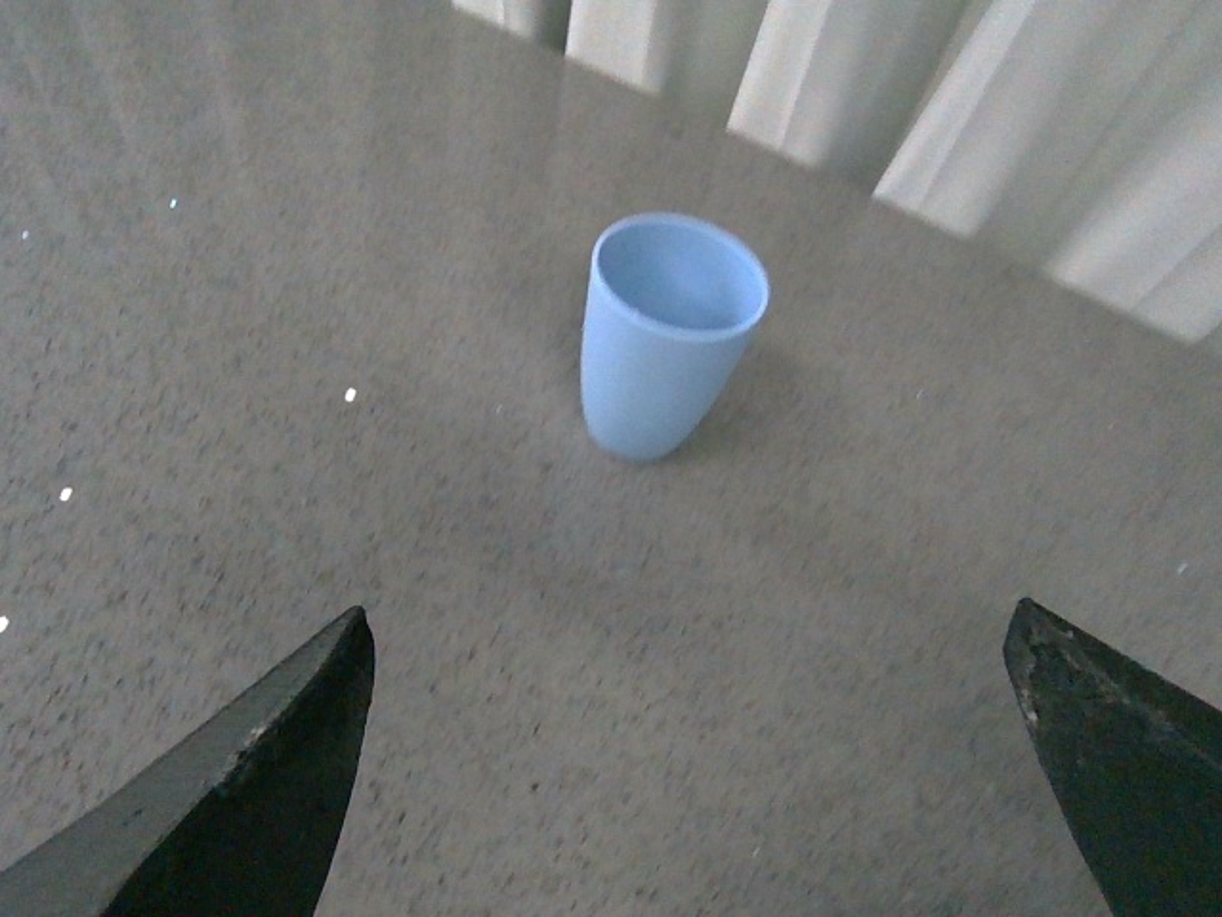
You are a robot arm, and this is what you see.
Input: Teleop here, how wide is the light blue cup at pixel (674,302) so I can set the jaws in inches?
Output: Maybe 2.8 in.
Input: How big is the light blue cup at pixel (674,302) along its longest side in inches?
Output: close to 4.5 in
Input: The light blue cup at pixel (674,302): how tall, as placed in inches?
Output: I'd say 4.1 in.
